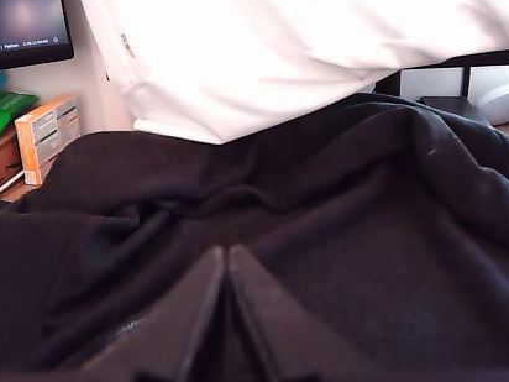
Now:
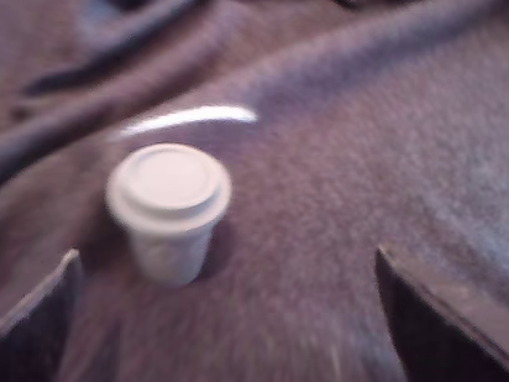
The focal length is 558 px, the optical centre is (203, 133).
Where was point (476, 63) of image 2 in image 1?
[365, 245]
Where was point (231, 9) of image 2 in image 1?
[191, 229]
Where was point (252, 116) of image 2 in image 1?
hidden
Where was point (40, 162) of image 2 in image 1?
[62, 362]
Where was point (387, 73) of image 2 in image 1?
[301, 262]
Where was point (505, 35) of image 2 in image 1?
[387, 220]
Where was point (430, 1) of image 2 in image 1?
[327, 205]
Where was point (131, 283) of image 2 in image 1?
out of view
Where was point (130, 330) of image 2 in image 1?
out of view
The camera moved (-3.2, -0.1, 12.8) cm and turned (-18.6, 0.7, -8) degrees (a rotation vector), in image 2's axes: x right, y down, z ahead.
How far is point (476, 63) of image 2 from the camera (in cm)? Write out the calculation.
Match in image 1: (365, 245)
Lens distortion: small
With the camera's turn undone = (365, 245) rotated by (18.6, -0.7, 8) degrees = (351, 83)
Disparity in x = 351 - 476 = -125 px
Pixels from centre = 351 - 203 = 148 px
Depth = (focal length * move right - pixels from centre * move ahead) / disparity = (558 * (-3.2) - 148 * 12.8) / (-125) = (-1785.6 - 1894.4) / (-125) = -3680 / (-125) = 29.4 cm
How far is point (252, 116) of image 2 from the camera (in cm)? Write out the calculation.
Match in image 1: hidden, so can't triangulate
Depth by eye: about 24.3 cm
